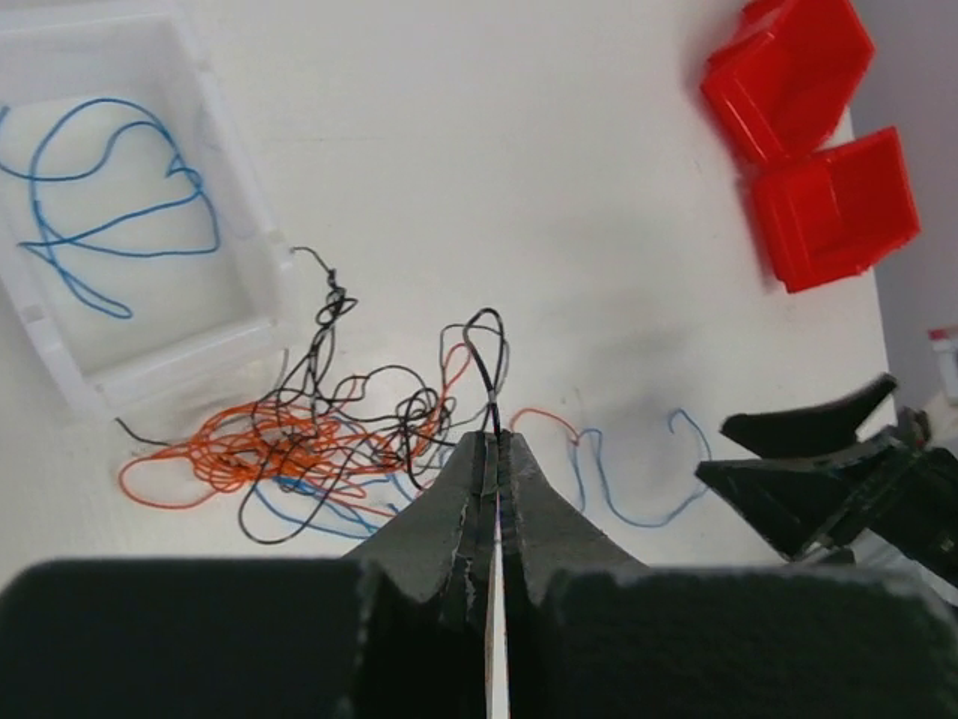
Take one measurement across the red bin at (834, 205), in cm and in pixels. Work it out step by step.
Real span: about 12.3 cm
Edge pixels: (818, 152), (860, 273)
Apparent span = sqrt((860 - 818)^2 + (273 - 152)^2) = 128 px
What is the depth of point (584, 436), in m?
0.531
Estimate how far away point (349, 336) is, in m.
0.429
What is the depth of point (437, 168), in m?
0.468
